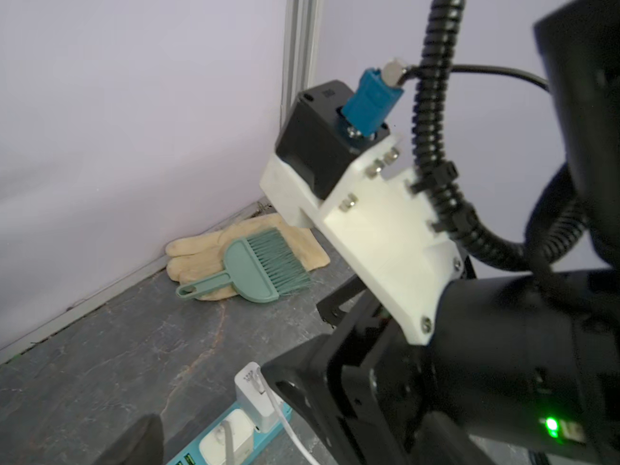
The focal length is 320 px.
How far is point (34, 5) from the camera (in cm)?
29.1
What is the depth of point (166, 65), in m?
0.40
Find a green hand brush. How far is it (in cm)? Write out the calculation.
Position in the image: (264, 271)
Edge pixels: (185, 299), (293, 254)
Size in the image = sqrt((293 - 185)**2 + (299 - 254)**2) = 117 px
True size ~ 18.8 cm
Distance = focal length * true size / size in the image = 320 * 18.8 / 117 = 51.4 cm
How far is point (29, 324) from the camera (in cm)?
44.3
